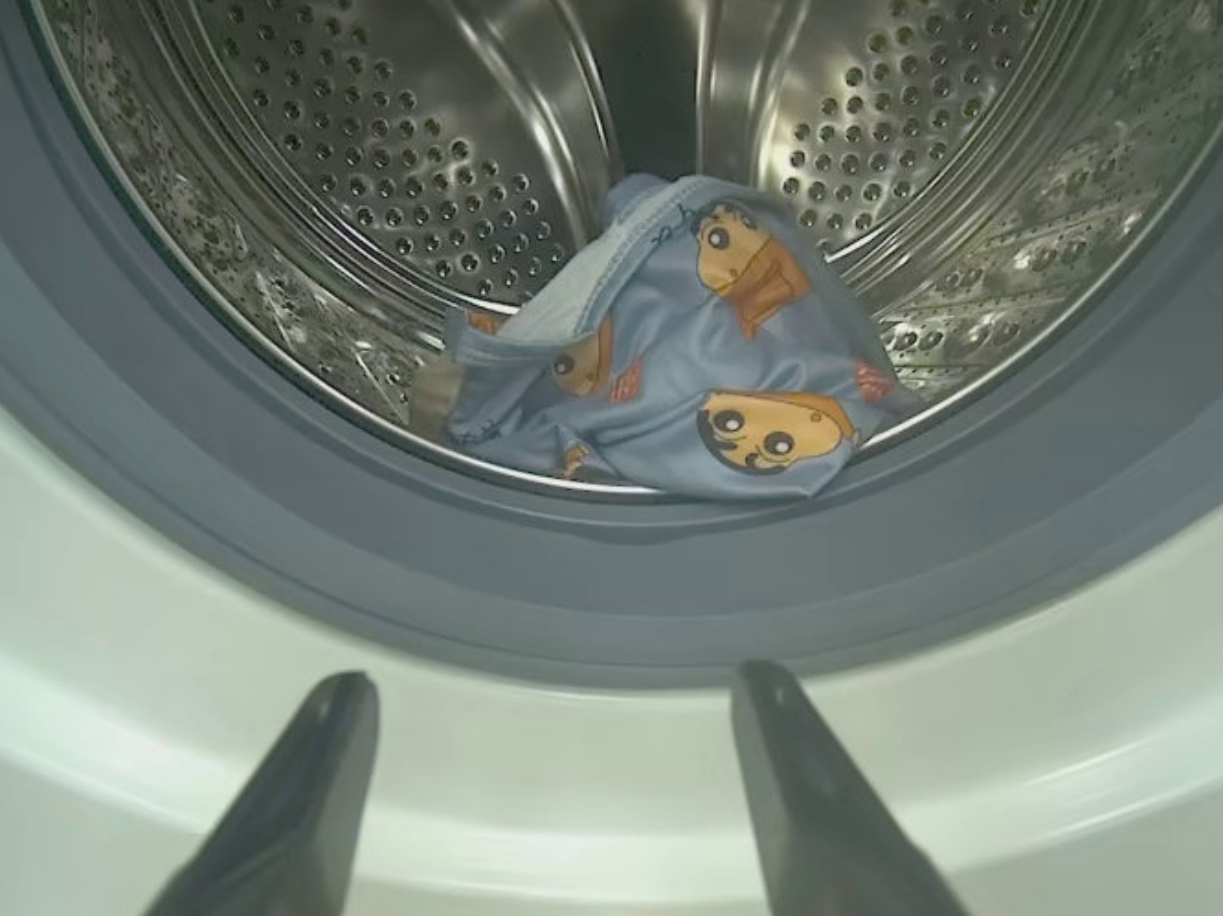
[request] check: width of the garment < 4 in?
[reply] No
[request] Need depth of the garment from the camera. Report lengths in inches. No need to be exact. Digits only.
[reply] 11
